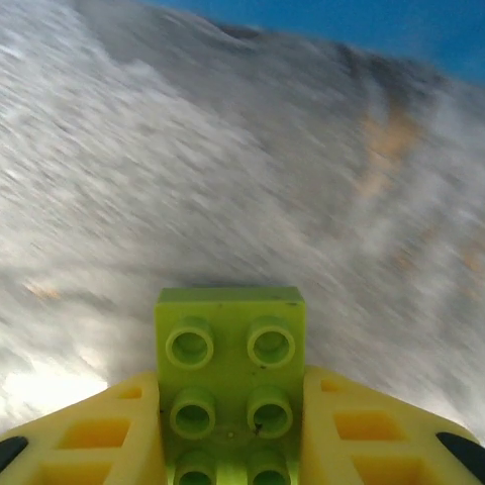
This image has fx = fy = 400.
Q: In the wrist-mounted camera's frame, is an up or a down shift needed to point at the blue bin seen at (448, 29)?
A) down
B) up
A: B
Q: What's the distance between the gripper's fingertips and the lime green lego seen at (229, 365) (metres)?
A: 0.017m
Q: how much further forward from the fingertips to the blue bin seen at (448, 29)
A) 0.028m
B) 0.061m
C) 0.013m
D) 0.006m
A: A
Q: Gripper needs to go left or right to reach the blue bin seen at (448, 29)?
A) left
B) right
A: B
